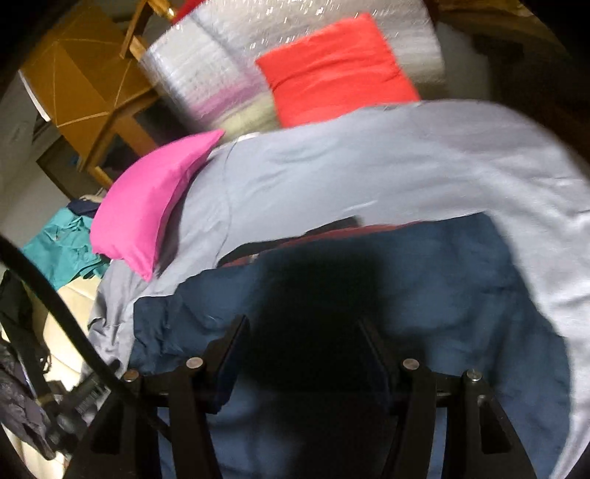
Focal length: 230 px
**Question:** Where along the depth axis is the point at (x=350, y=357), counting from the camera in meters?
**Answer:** 0.111 meters.

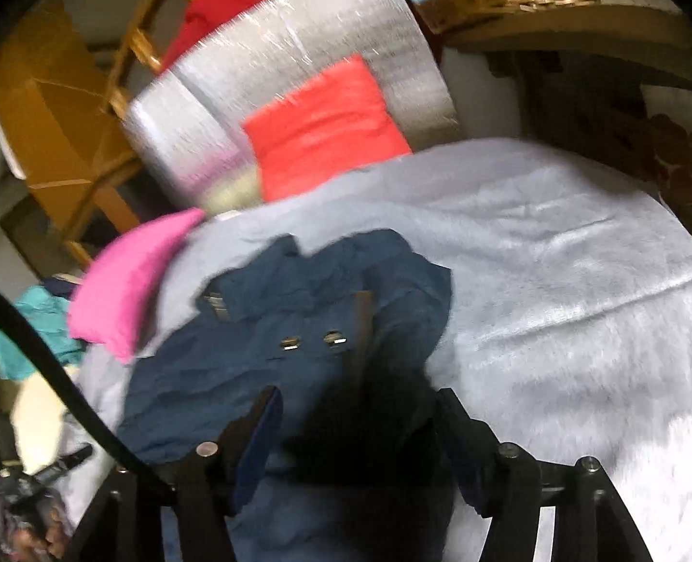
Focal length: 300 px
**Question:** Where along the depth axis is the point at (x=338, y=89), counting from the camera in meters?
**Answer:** 0.672 meters.

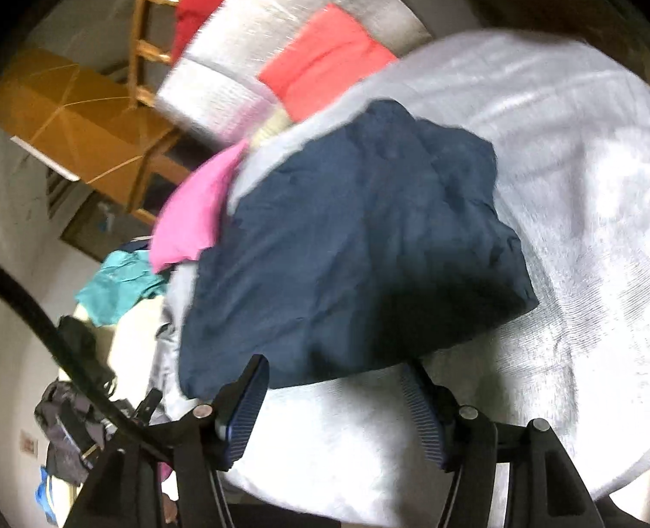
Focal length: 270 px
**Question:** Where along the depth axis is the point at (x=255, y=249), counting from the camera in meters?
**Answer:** 0.280 meters.

